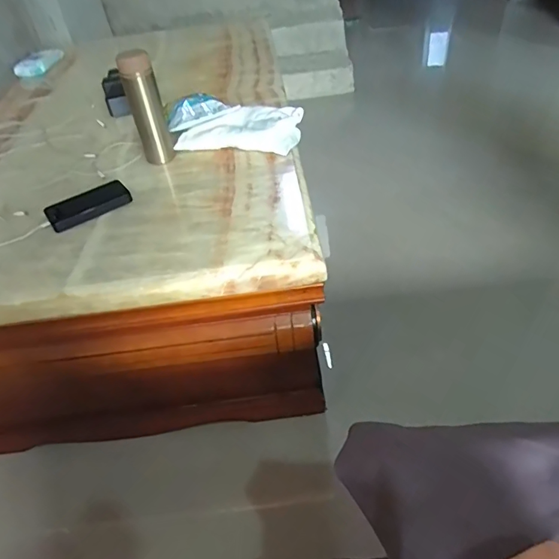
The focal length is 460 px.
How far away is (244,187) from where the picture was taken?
0.941 metres

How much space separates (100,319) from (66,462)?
0.522m

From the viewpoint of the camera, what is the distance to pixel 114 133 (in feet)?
4.350

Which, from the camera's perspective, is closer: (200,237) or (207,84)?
(200,237)

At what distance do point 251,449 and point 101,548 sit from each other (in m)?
0.382

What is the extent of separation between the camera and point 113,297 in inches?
29.75

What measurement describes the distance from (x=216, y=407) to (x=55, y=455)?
0.410 metres

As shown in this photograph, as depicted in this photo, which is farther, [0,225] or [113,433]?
[113,433]

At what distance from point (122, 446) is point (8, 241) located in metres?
0.544

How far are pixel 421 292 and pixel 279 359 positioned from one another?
711mm

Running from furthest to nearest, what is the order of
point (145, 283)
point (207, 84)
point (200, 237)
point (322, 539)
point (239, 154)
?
point (207, 84) → point (239, 154) → point (322, 539) → point (200, 237) → point (145, 283)

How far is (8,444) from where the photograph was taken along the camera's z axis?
3.550ft

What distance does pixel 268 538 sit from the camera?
0.903m

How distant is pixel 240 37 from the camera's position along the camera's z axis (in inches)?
70.40

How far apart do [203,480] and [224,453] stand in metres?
0.076

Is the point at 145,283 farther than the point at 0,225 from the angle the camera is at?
No

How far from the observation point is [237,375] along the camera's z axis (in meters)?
1.077

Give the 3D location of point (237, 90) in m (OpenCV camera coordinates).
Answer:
(-0.125, -0.569, 1.375)

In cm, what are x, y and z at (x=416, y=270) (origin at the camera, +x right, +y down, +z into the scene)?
(47.8, -3.2, 159.4)

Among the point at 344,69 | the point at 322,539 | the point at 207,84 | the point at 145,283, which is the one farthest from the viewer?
the point at 344,69

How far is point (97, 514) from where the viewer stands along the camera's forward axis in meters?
1.055

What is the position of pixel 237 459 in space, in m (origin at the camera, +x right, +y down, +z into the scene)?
(-0.100, 0.426, 1.085)

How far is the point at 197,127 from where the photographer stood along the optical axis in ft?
3.654
